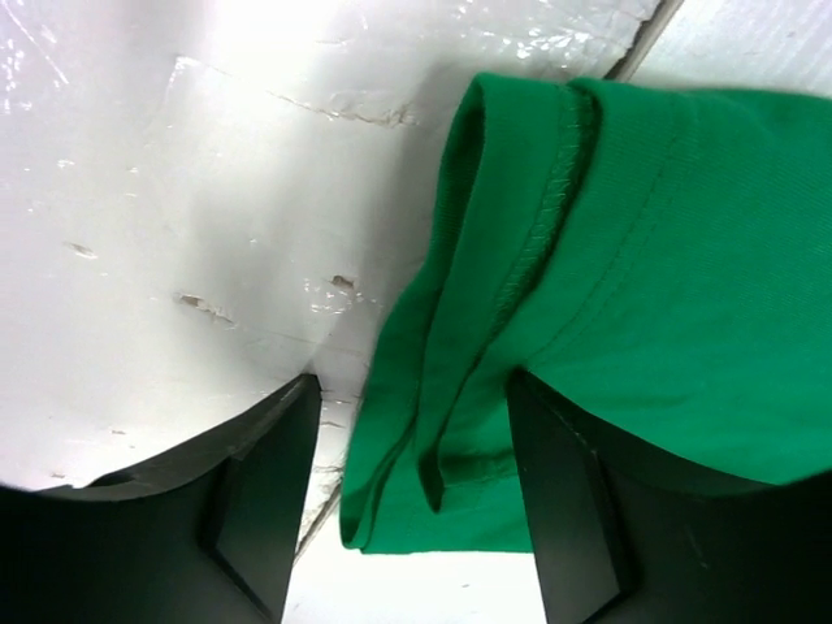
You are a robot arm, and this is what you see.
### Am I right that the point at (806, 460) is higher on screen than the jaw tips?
no

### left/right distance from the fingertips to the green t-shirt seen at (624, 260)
4.8 cm right

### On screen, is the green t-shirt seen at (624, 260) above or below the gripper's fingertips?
above

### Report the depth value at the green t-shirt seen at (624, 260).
11.5 cm

